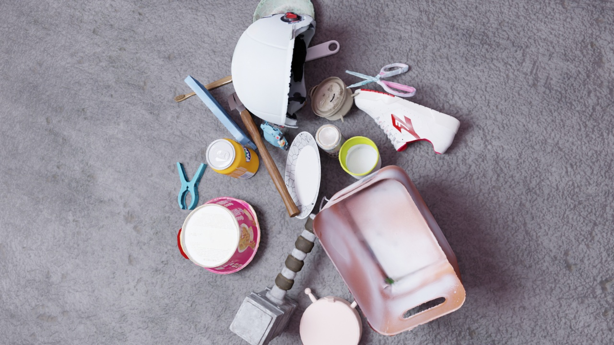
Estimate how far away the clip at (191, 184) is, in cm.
108.6
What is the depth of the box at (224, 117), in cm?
103.4
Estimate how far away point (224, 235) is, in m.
0.94
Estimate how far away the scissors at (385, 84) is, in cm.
96.3
